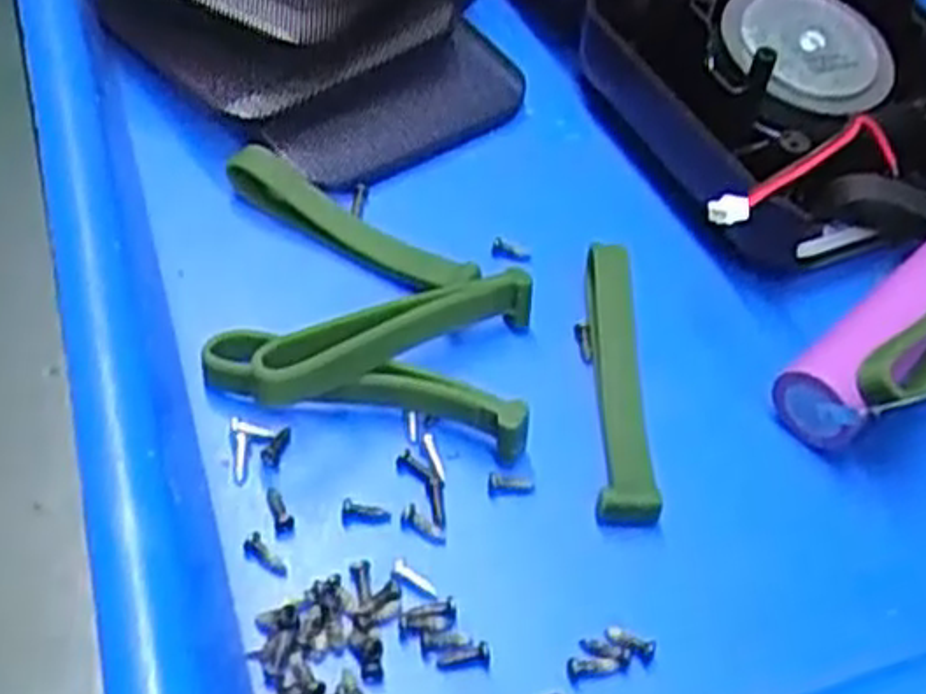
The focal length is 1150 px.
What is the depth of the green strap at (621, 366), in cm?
23.5
